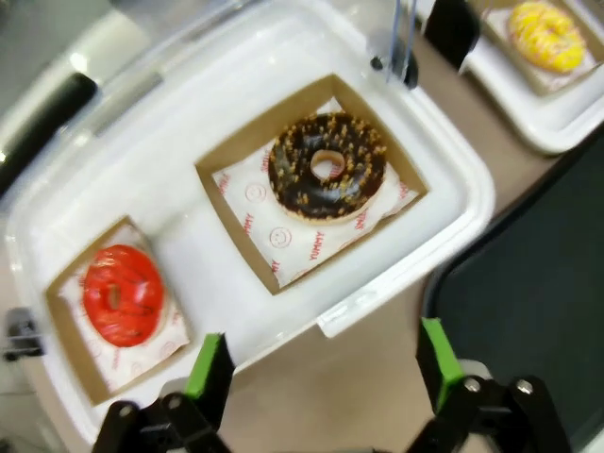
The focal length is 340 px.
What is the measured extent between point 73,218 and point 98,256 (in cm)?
9.3

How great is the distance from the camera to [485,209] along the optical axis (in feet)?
0.80

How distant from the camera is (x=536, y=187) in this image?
0.25 m

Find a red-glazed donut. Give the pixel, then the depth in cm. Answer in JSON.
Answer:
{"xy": [124, 294], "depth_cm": 26.1}

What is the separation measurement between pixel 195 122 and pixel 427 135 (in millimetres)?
217

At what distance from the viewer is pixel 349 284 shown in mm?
266

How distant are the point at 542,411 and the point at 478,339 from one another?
20.4 centimetres

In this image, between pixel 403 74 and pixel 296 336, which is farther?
pixel 296 336

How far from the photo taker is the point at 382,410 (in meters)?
0.25

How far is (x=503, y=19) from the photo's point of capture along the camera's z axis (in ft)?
0.90

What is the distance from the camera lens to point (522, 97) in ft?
0.89

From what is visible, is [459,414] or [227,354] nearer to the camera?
[459,414]

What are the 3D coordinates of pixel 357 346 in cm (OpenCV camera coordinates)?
(4.5, 9.4, 26.5)

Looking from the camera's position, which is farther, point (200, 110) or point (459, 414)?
point (200, 110)

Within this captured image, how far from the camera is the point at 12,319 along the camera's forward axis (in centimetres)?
24.8

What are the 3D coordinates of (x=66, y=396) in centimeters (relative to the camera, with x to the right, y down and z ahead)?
(-24.3, 17.0, 26.3)

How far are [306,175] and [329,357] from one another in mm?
147

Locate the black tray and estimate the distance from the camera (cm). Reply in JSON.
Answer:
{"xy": [537, 293], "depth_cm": 24.6}

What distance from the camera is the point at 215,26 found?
0.995 feet
